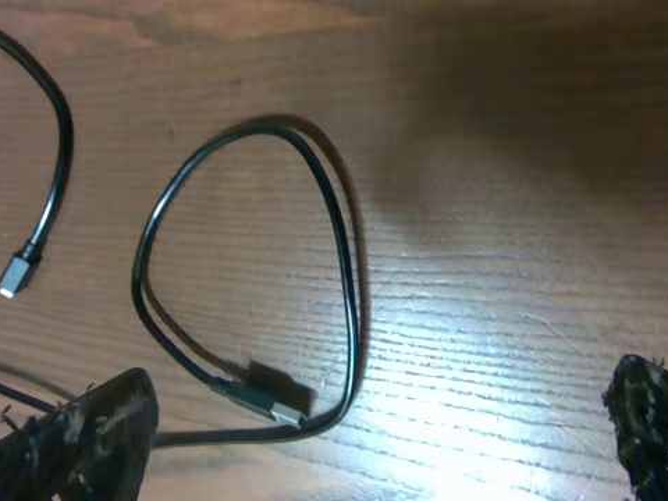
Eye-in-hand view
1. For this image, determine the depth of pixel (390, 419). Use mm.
176
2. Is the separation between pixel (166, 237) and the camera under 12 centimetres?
no
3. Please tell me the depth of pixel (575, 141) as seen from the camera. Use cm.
13.8
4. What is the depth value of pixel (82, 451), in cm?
7.7
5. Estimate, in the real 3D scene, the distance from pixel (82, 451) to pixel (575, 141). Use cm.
14.9
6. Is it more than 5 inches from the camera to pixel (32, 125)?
yes
